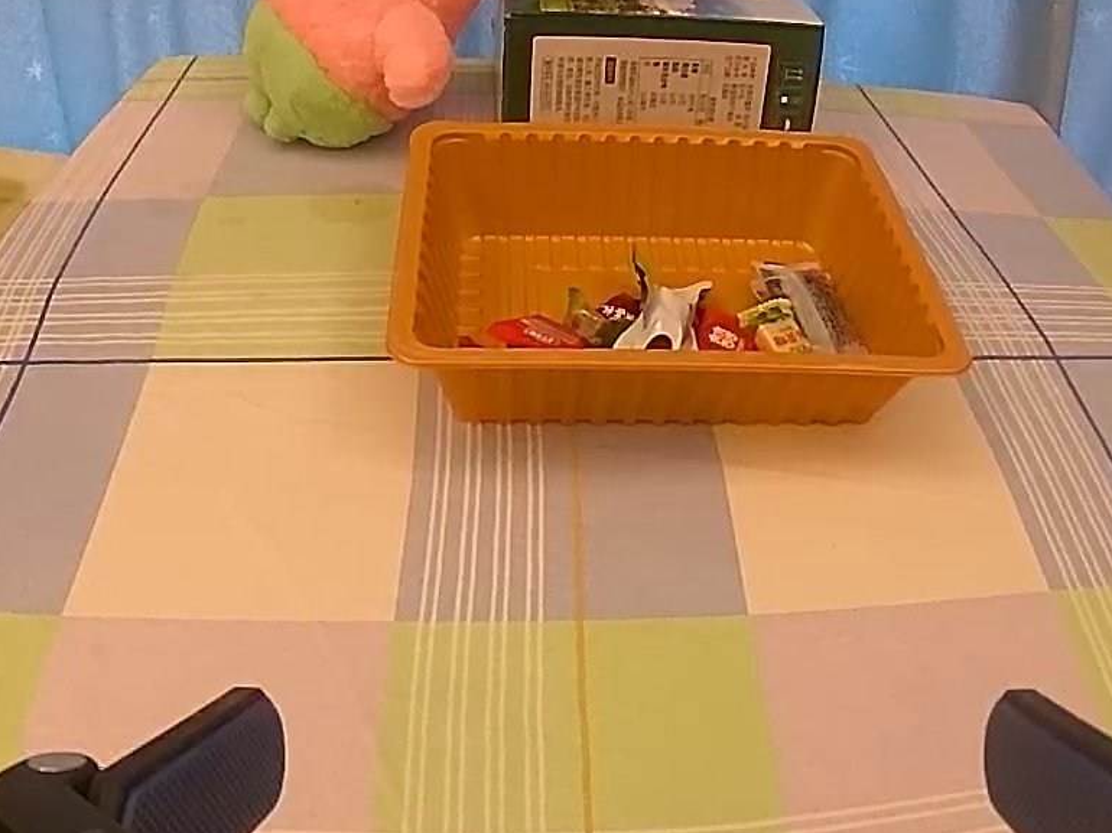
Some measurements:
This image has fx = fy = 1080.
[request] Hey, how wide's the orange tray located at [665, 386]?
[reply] 11.0 inches
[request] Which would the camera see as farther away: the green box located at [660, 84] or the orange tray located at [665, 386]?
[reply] the green box
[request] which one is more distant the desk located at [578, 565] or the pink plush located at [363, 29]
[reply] the pink plush
